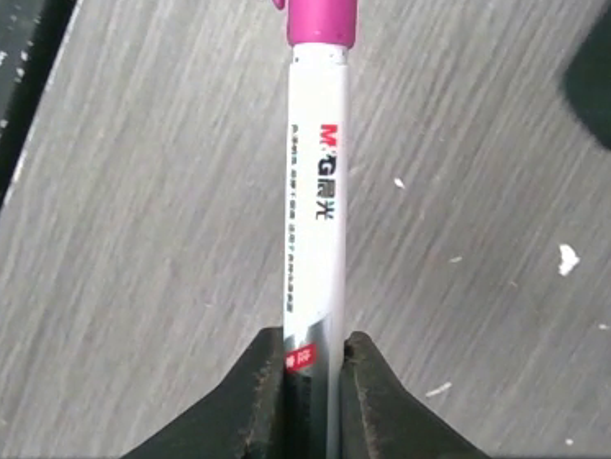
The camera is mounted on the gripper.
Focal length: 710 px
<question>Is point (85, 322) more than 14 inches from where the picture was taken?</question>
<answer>No.</answer>
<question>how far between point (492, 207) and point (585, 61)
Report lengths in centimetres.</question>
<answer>16.4 centimetres.</answer>
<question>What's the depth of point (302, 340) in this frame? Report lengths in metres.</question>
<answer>0.116 metres.</answer>
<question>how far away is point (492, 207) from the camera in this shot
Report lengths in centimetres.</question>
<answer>24.1 centimetres.</answer>
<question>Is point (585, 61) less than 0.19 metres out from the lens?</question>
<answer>Yes.</answer>
